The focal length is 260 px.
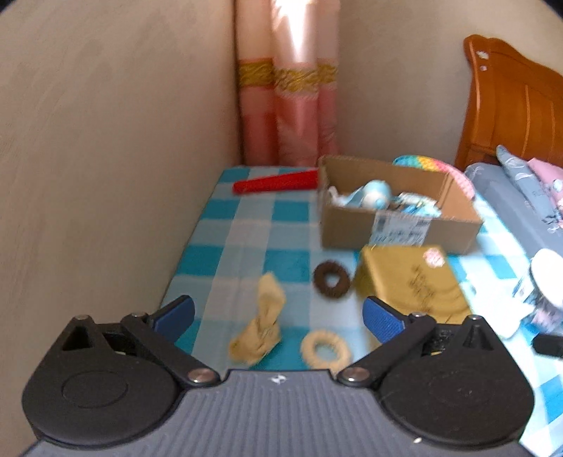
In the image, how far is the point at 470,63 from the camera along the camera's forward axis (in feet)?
2.381

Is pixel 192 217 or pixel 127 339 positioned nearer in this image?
pixel 127 339

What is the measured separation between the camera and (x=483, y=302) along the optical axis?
0.249m

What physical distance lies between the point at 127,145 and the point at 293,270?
0.737 ft

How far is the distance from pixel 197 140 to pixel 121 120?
0.189 metres

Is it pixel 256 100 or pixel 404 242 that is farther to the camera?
pixel 256 100

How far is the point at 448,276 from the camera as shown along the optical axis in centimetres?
21.0

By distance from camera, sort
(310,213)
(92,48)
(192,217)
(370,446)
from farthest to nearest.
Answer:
(310,213), (192,217), (92,48), (370,446)

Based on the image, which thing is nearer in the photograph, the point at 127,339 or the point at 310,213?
the point at 127,339

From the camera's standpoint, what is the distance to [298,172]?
1.521ft

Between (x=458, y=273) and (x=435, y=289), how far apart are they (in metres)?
0.137

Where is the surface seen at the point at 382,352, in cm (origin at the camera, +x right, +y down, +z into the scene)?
(3.2, 3.5, 7.0)

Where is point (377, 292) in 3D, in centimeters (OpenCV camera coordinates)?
(8.4, 4.8, 20.8)

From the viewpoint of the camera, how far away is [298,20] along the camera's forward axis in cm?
36.8

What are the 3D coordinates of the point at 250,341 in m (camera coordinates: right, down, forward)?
(-0.024, 0.091, 0.213)

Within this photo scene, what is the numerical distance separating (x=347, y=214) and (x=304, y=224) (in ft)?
0.314

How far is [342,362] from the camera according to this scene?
0.205 metres

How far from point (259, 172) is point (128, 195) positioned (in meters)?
0.320

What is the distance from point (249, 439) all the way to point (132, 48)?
0.892 feet

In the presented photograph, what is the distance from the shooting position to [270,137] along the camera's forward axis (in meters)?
0.606

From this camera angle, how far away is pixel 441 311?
181 mm

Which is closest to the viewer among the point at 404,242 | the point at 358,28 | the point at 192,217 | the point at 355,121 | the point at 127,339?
the point at 127,339

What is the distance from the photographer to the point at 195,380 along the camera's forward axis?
0.191 ft
